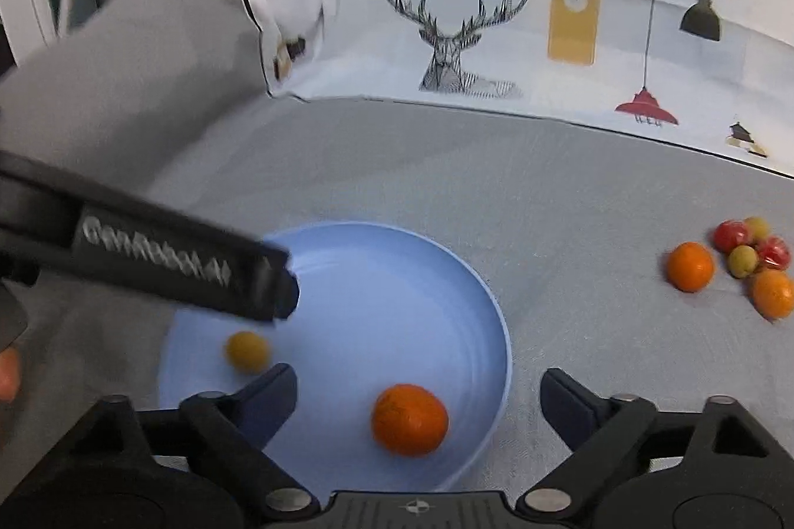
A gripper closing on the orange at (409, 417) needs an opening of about 3.7 centimeters.
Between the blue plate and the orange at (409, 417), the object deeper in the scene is the blue plate.
